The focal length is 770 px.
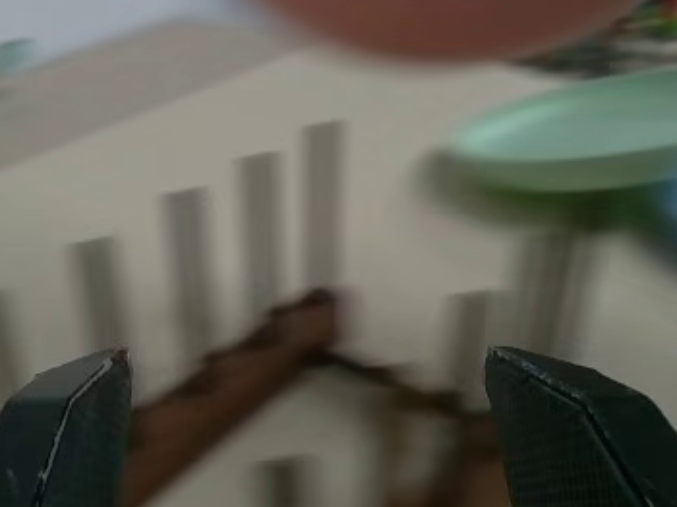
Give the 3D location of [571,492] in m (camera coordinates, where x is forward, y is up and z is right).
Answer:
(0.082, -0.025, 0.024)

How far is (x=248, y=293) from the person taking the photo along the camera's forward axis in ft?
1.147

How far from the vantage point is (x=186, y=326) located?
329 mm

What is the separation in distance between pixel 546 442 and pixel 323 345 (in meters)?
0.227

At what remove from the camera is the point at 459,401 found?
28.8cm

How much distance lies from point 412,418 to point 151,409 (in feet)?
0.312

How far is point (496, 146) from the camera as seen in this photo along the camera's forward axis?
1.633ft

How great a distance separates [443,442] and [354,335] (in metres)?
0.074

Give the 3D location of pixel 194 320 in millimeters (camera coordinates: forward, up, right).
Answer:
(332, -29, -63)

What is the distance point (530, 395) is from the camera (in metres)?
0.093

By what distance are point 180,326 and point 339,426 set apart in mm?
91

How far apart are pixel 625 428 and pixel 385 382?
22.4cm

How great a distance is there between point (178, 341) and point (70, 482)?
0.253 metres

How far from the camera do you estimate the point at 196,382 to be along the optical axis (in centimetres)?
28.3

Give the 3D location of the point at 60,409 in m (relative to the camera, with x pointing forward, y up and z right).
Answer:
(0.075, -0.016, -0.028)

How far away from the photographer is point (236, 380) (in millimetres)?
280

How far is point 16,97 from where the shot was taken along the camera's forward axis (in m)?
0.628

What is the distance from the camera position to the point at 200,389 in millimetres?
277
